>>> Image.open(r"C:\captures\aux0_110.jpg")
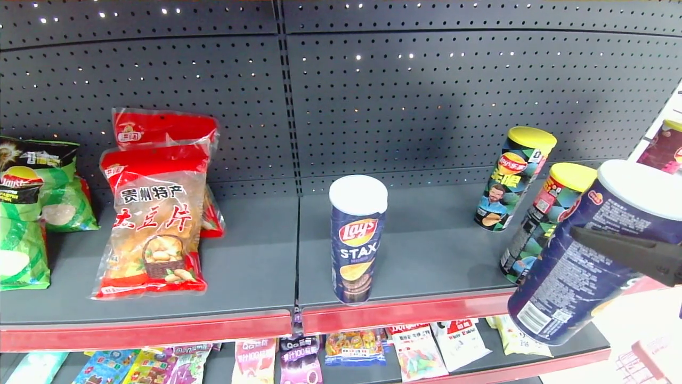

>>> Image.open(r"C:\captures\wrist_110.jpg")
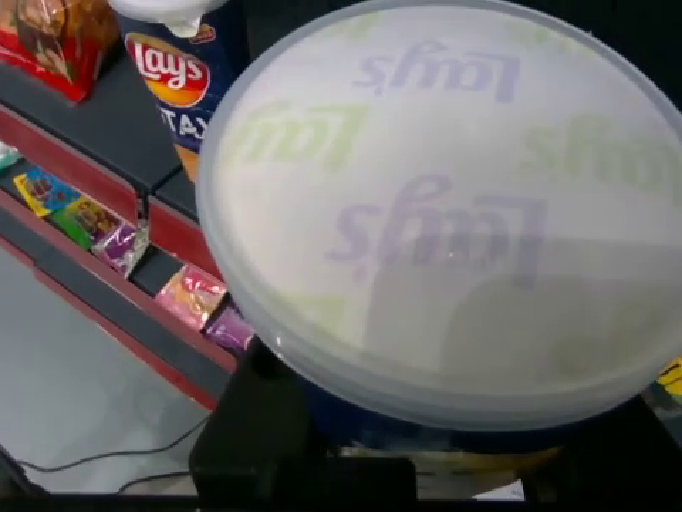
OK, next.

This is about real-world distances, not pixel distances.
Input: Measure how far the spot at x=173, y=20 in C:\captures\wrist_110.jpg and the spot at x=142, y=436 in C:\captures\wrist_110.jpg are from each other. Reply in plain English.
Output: The Euclidean distance from the spot at x=173, y=20 in C:\captures\wrist_110.jpg to the spot at x=142, y=436 in C:\captures\wrist_110.jpg measures 127.0 cm.
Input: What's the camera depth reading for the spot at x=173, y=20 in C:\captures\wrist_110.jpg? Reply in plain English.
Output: The spot at x=173, y=20 in C:\captures\wrist_110.jpg lies at roughly 22.2 cm from the camera.
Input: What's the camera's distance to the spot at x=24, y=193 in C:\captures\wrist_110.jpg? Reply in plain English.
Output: The z-distance from the camera to the spot at x=24, y=193 in C:\captures\wrist_110.jpg is 98.7 cm.
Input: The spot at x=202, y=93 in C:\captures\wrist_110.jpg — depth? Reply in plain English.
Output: Measured from the camera, the spot at x=202, y=93 in C:\captures\wrist_110.jpg is 26.2 cm away.
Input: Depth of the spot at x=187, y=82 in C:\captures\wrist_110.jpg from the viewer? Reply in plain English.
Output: Seen from the camera, the spot at x=187, y=82 in C:\captures\wrist_110.jpg lies at a depth of 25.9 cm.
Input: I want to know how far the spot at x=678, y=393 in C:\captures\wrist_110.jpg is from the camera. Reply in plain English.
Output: Seen from the camera, the spot at x=678, y=393 in C:\captures\wrist_110.jpg lies at a depth of 19.6 cm.
